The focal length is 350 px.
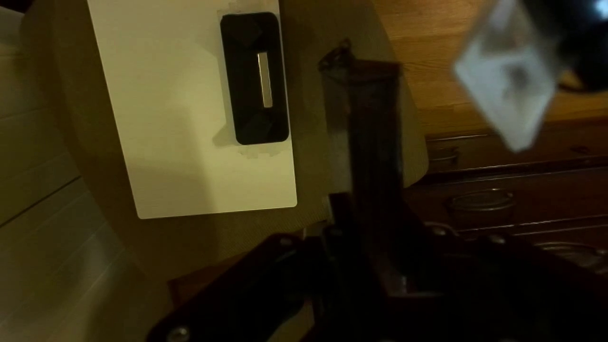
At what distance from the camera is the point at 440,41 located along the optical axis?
2.795ft

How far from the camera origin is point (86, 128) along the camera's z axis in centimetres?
40.6

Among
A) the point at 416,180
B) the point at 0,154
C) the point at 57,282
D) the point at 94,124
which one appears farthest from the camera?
the point at 57,282

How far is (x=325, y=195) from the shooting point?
442 millimetres

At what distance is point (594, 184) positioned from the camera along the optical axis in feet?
1.715

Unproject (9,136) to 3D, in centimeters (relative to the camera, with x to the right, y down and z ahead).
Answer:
(-43.2, -5.3, 50.8)

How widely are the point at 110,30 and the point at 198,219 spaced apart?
0.234m

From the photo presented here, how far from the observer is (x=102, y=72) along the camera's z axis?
15.25 inches

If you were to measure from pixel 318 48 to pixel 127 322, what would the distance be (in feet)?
2.420

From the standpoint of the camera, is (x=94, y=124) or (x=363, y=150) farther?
(x=94, y=124)

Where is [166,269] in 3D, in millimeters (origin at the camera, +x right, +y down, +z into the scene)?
(-190, 131, 475)

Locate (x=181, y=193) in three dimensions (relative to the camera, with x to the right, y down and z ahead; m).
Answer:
(-0.153, 0.025, 0.426)

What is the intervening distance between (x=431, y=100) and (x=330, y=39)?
595mm

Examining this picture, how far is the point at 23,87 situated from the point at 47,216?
0.207 meters

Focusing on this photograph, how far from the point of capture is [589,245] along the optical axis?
0.375 meters

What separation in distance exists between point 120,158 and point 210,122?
0.120 m

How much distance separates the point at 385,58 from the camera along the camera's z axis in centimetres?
39.9

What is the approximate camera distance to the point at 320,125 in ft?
1.354

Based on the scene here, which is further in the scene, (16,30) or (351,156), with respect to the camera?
(16,30)

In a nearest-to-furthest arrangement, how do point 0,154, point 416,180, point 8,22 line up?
point 416,180 < point 0,154 < point 8,22

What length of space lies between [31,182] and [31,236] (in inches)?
3.28

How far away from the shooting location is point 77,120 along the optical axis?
0.404m

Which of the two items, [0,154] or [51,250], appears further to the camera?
[51,250]
